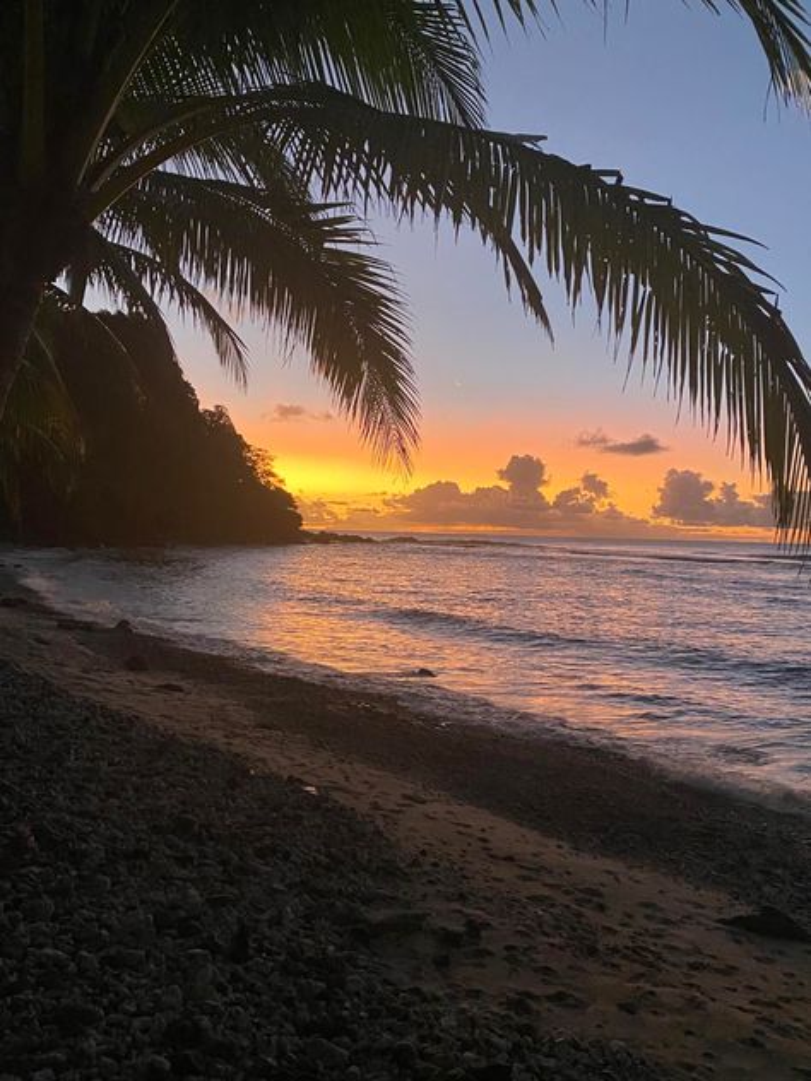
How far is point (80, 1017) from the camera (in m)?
2.021
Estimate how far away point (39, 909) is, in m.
2.529
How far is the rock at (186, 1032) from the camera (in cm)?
203.5
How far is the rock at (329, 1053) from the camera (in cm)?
211.5
